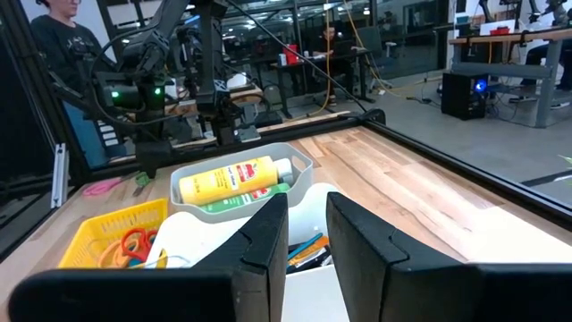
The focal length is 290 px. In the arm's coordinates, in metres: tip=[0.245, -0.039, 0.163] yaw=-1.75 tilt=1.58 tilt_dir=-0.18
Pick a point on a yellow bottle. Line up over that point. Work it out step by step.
Yellow bottle: pixel (234, 177)
Where the gripper would land: below the picture
Gap right in the picture ≈ -0.100 m
Gap up in the picture ≈ 0.279 m
Picture right, in the arm's axes = (cos(yaw), sin(yaw)) = (cos(-1.75), sin(-1.75)) = (-0.178, -0.984)
Picture up, in the arm's axes = (-sin(yaw), cos(yaw)) = (0.984, -0.178)
Move = gap right × picture right + gap up × picture up = -0.100 × (-0.178, -0.984) + 0.279 × (0.984, -0.178) = (0.292, 0.049) m
New position = tip + move = (0.245, -0.039) + (0.292, 0.049) = (0.537, 0.010) m
Distance to move = √(0.292² + 0.049²) = 0.296 m
Lined up before the move (within 0.02 m)? 0.296 ≥ 0.02, so no
